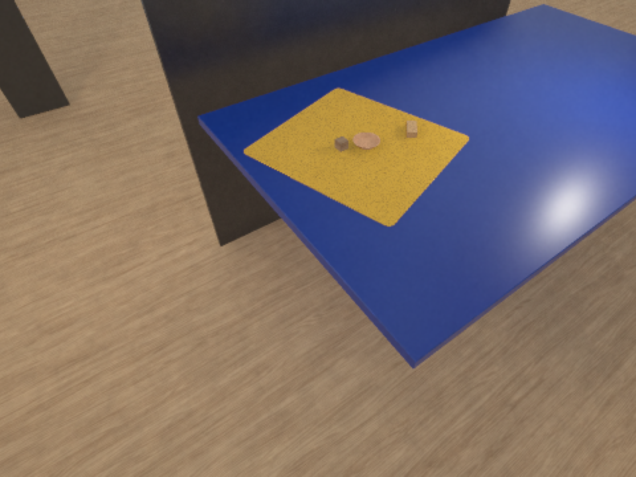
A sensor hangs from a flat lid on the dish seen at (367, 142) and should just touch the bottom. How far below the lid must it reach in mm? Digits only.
10

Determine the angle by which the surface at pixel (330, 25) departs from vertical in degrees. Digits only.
0

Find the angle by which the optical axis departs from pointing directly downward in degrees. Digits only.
42

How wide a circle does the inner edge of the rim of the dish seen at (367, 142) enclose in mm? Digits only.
60

